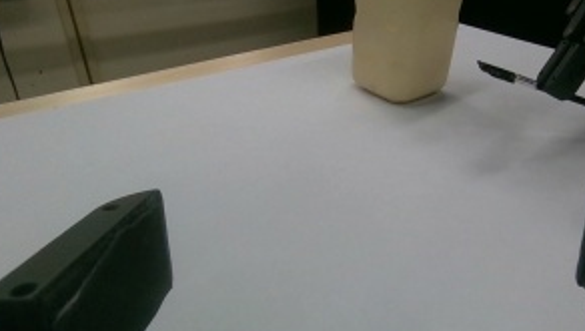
[request] What distance separates point (215, 261) from the camera? Measure in cm.
[reply] 24.9
[request] Tell me how far into the scene point (335, 69) sits, measured from the camera. Measure in cm.
[reply] 51.4
[request] Which would the camera see as farther away: point (347, 63) or point (461, 145)?
[reply] point (347, 63)
